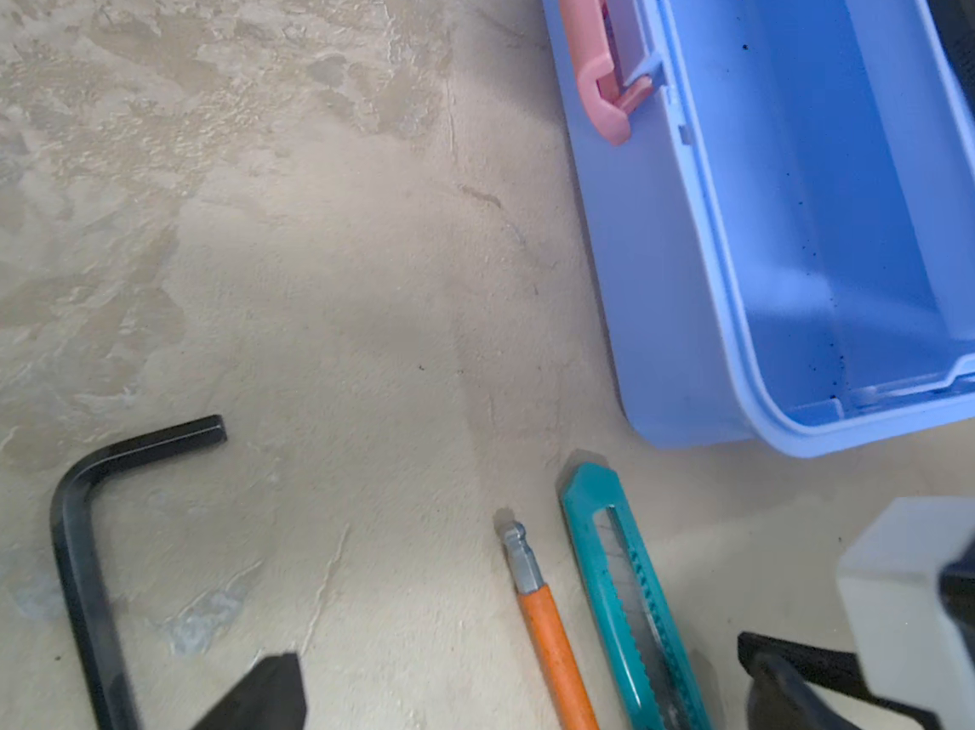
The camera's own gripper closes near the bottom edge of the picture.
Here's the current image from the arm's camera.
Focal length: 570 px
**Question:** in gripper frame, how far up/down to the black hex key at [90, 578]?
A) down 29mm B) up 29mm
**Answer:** A) down 29mm

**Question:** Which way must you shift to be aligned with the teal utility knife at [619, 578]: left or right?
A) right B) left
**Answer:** A) right

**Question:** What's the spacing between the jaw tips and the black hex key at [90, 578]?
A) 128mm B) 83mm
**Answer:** A) 128mm

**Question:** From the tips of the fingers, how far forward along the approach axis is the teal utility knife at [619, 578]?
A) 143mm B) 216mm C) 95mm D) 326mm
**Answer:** C) 95mm

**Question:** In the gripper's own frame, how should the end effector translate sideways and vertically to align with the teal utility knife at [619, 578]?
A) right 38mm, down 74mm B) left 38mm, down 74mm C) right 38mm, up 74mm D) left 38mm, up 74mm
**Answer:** A) right 38mm, down 74mm

